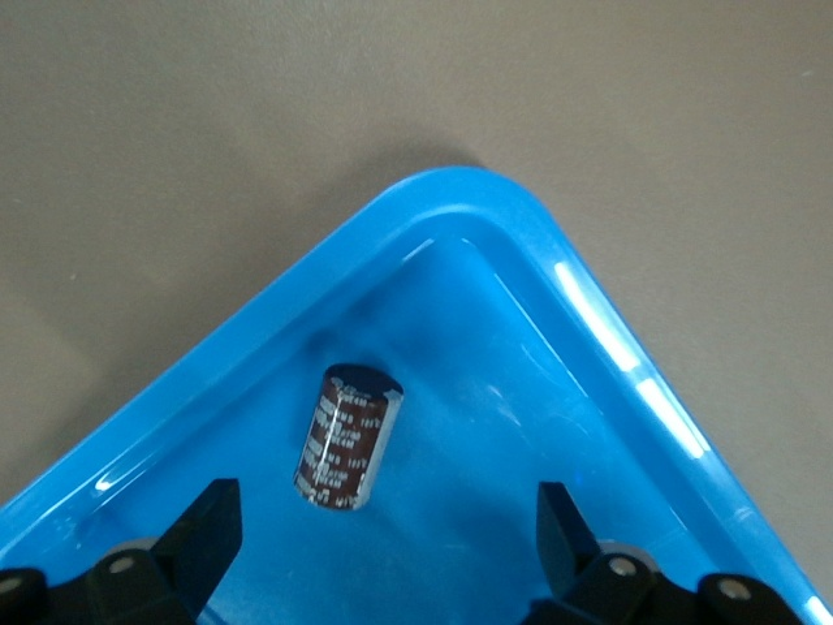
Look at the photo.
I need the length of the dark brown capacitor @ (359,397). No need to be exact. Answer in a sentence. I'd say 0.05 m.
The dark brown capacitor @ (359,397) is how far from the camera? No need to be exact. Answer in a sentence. I'd say 0.17 m.
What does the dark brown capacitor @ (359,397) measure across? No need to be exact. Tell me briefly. 0.03 m, roughly.
